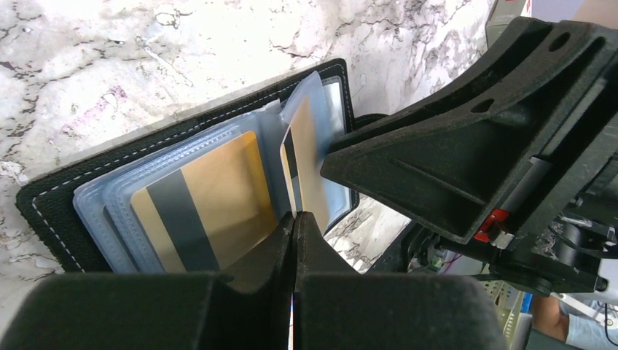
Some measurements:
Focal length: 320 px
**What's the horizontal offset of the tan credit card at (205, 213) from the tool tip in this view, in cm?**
Left 3.4 centimeters.

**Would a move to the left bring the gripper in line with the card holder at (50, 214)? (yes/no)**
Yes.

